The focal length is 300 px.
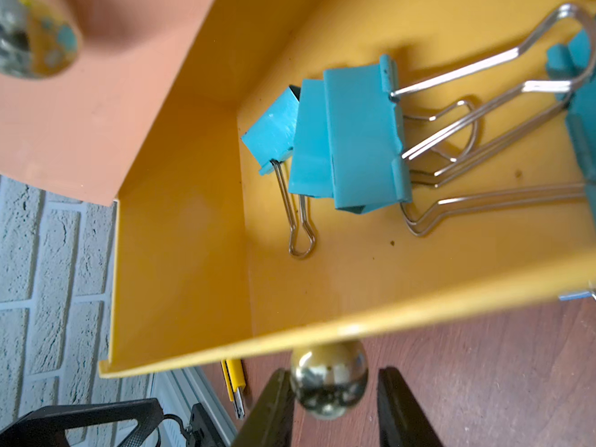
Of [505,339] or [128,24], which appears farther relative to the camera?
[505,339]

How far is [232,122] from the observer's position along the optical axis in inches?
8.36

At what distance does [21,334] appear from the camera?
53.1cm

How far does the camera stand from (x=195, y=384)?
49.8cm

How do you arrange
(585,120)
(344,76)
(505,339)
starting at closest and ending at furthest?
(585,120), (344,76), (505,339)

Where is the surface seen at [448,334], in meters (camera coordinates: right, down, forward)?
(0.099, 0.068, 0.190)

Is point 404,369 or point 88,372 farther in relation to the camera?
point 88,372

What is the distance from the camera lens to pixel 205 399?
0.464m

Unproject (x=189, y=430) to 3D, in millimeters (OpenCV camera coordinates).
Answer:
(-151, 276, 470)

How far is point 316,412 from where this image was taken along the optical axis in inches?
3.15

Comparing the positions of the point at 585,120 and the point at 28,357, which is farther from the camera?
the point at 28,357

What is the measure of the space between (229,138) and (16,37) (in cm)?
14.4

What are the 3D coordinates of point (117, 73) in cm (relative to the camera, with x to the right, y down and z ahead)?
(-4.9, -3.9, 9.1)

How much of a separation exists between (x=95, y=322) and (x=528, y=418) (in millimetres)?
639

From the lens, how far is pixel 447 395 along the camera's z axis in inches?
7.41

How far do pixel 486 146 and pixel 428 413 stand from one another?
184 millimetres

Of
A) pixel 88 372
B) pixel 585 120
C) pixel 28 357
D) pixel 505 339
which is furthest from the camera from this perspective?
pixel 88 372

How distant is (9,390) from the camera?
1.782ft

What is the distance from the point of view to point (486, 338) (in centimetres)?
17.1

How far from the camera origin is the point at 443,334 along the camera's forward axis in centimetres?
19.2

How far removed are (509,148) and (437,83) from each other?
0.032 m

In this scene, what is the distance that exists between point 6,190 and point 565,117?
0.628 metres

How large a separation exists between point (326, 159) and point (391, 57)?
1.77 inches
